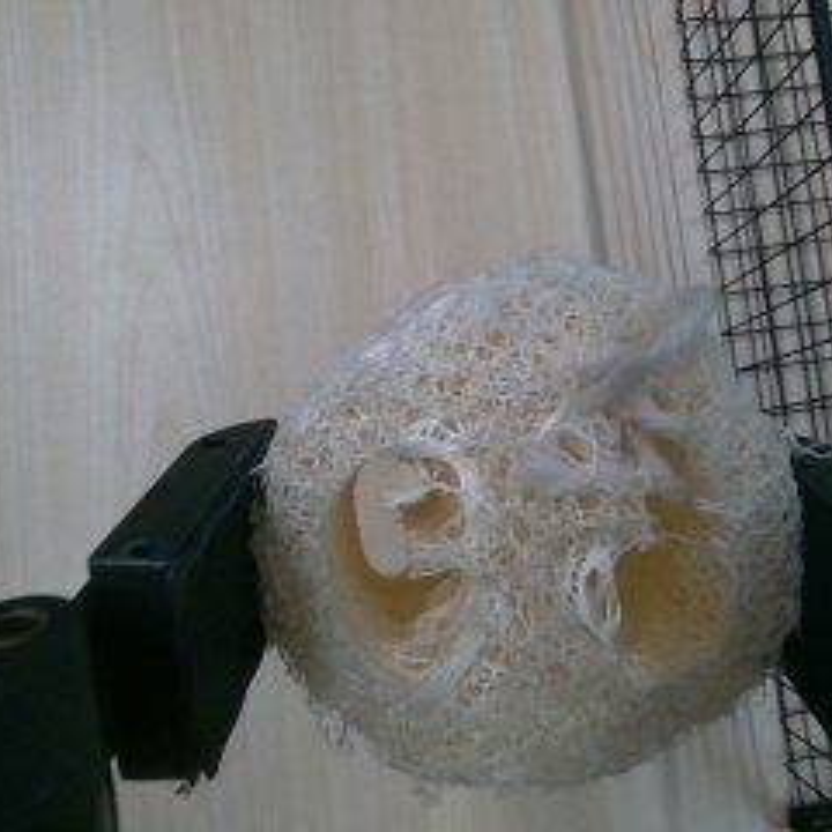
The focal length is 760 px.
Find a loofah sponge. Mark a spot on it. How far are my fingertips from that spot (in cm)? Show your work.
Where the fingertips would meet: pixel (491, 473), depth ≈ 11.2 cm
Loofah sponge: pixel (528, 528), depth ≈ 7.2 cm
Forward = object depth − fingertip depth = 7.2 − 11.2 = -4.0 cm
Right of the fingertips ≈ 0.0 cm
Down from the fingertips ≈ 0.2 cm
Distance = √(forward² + right² + down²) = √((-4.0)² + 0.0² + 0.2²) = 4.0 cm
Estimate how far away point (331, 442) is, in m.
0.07
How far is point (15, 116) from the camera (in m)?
0.23
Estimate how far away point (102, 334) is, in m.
0.23
